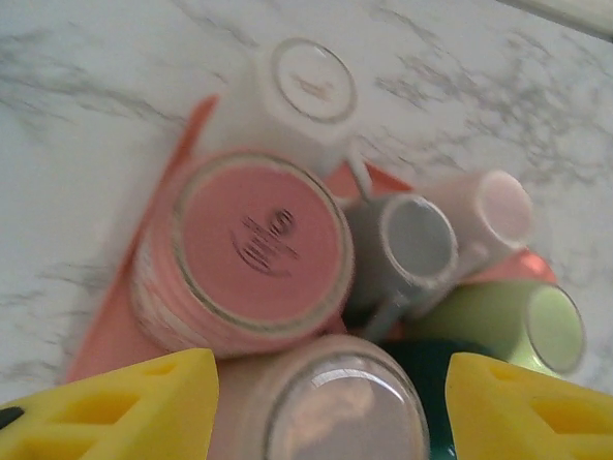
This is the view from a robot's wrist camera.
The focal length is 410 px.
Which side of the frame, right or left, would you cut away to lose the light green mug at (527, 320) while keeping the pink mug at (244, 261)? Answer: Right.
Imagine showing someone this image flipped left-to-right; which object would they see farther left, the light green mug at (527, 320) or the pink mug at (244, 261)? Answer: The light green mug.
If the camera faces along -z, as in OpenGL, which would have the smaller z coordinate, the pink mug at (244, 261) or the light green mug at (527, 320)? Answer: The light green mug.
